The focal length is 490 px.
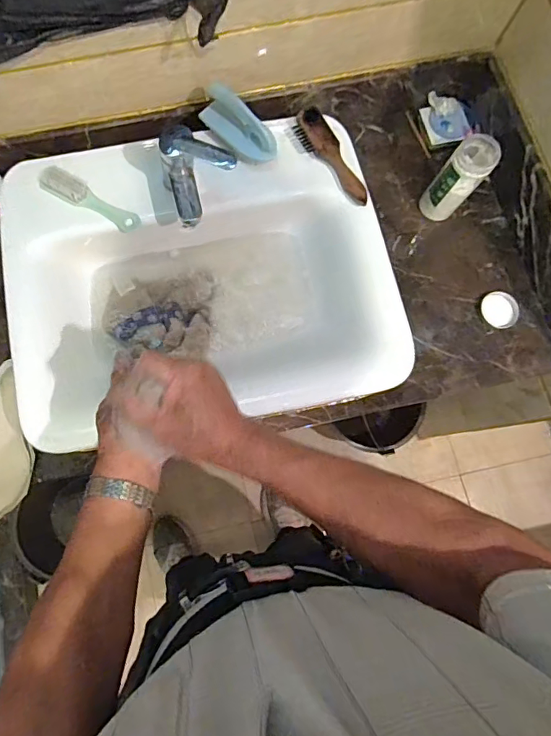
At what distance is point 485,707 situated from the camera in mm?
245

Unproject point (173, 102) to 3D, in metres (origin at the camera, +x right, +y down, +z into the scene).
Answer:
(-0.159, -0.412, 0.729)

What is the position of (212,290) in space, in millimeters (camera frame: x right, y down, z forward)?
(-104, -124, 767)

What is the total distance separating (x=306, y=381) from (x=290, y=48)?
0.48m

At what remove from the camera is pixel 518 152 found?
796mm

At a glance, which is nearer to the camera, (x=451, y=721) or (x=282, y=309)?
(x=451, y=721)

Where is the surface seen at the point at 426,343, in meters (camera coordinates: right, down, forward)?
(0.230, -0.042, 0.805)

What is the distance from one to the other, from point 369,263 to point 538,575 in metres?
0.47

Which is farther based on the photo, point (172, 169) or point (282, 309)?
point (282, 309)

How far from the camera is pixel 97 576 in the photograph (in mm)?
403

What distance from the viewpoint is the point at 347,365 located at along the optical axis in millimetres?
698

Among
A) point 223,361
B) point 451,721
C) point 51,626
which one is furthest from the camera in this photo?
point 223,361

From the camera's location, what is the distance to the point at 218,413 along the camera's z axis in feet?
1.46

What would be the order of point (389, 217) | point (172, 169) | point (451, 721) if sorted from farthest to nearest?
point (389, 217) > point (172, 169) > point (451, 721)

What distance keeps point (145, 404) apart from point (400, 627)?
262mm

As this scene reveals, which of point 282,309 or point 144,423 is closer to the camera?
point 144,423

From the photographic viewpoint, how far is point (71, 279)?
27.47 inches

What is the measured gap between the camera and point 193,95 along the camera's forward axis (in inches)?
28.67

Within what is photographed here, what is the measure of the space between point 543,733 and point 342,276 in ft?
1.93

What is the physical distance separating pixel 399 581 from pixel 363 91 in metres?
0.74

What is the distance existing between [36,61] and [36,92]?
100 mm

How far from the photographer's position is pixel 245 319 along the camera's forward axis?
762mm

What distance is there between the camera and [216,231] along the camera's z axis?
0.77 meters
